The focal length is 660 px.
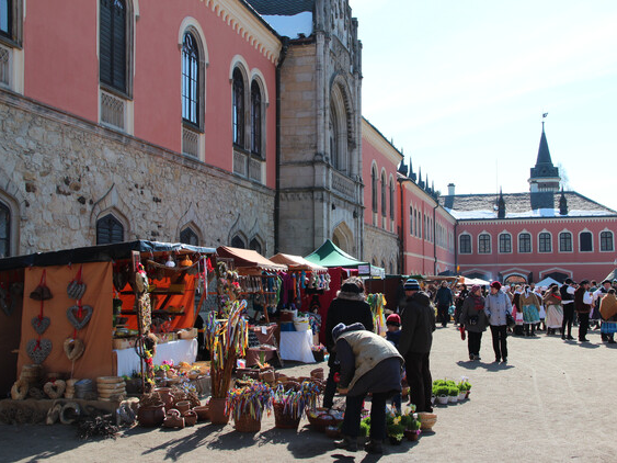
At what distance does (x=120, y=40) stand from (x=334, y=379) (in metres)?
8.52

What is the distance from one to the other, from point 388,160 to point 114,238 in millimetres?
27730

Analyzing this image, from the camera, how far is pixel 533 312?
2107cm

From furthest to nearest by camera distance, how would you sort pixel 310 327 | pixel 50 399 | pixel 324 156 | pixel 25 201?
pixel 324 156, pixel 310 327, pixel 25 201, pixel 50 399

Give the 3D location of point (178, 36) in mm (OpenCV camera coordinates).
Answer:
(-2899, -4325, 14777)

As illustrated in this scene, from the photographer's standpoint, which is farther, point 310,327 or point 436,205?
point 436,205

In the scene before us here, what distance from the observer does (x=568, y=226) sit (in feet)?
222

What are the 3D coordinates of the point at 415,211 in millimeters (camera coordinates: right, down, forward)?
(7533, -1422, 46416)

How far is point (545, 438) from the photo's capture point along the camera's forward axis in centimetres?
691

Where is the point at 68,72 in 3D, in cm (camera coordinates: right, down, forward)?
(-400, -264, 1109)

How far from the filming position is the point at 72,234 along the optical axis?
36.3 ft

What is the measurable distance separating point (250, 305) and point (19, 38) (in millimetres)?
9158

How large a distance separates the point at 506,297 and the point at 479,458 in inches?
293

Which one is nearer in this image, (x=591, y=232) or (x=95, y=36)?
(x=95, y=36)

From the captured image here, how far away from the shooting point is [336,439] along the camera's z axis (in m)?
6.95

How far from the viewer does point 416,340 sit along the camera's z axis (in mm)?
7954

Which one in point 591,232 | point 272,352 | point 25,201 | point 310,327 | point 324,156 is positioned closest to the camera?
point 25,201

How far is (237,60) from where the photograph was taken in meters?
17.9

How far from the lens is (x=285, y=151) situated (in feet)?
68.9

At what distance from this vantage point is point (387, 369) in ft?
20.5

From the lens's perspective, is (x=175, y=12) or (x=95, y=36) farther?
(x=175, y=12)

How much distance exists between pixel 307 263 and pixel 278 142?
7.24 meters

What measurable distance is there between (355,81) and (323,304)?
1230cm
